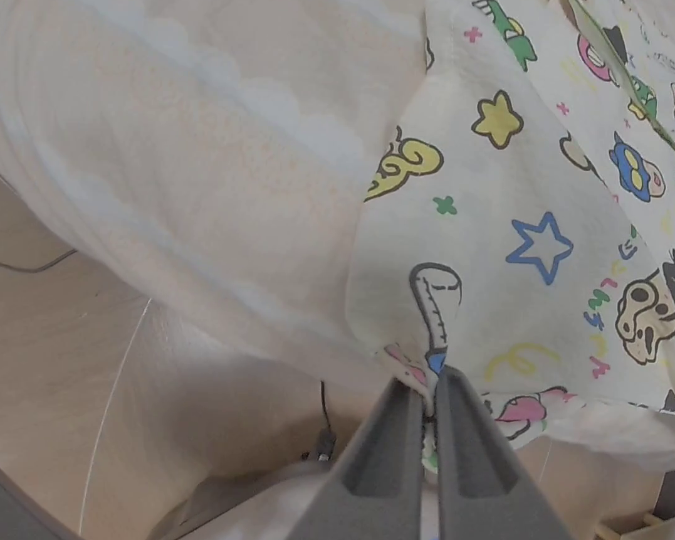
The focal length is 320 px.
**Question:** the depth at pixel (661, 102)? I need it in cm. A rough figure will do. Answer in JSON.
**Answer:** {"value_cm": 15}

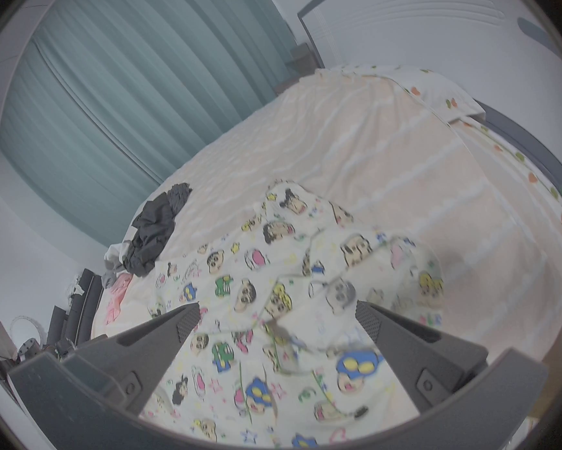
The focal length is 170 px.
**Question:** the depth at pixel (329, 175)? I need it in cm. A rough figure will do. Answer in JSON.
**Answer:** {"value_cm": 31}

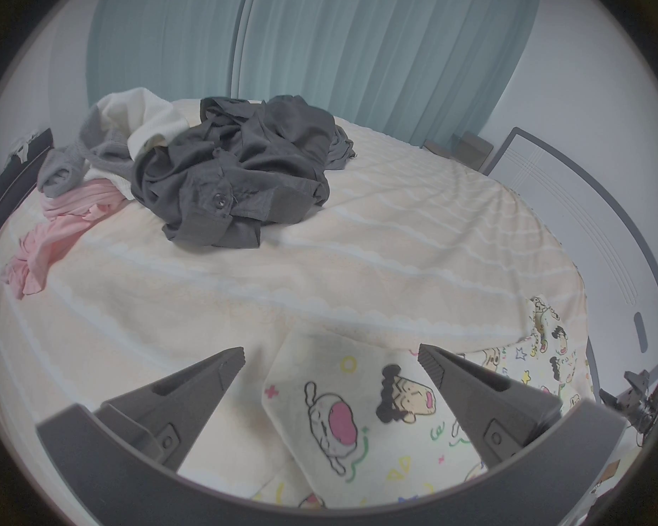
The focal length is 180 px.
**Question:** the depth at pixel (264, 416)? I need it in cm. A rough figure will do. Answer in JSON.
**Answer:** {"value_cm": 10}

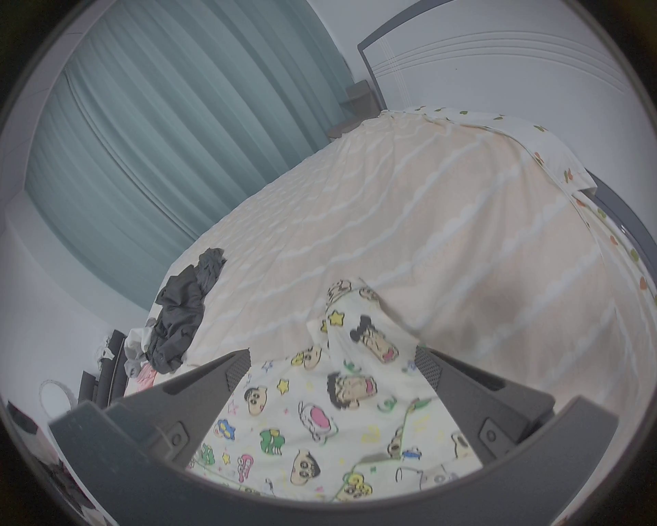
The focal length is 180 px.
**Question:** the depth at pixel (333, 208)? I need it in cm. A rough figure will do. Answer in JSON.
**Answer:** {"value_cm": 41}

